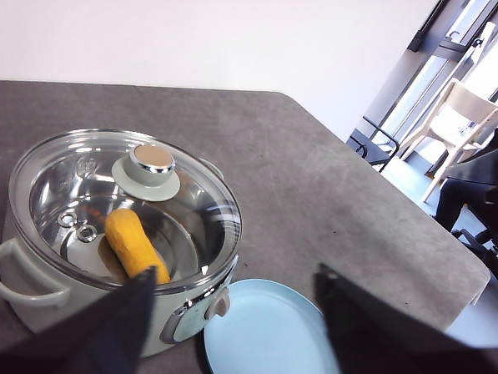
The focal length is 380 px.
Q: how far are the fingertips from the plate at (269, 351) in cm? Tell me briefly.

38.5 centimetres, roughly.

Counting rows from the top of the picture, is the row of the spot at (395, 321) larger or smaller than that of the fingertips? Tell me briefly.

The row number is larger for the spot at (395, 321).

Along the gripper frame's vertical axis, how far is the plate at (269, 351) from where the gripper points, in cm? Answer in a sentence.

Go 27.4 centimetres down.

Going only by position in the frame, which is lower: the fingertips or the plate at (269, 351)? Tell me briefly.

The plate at (269, 351) is lower in the frame.

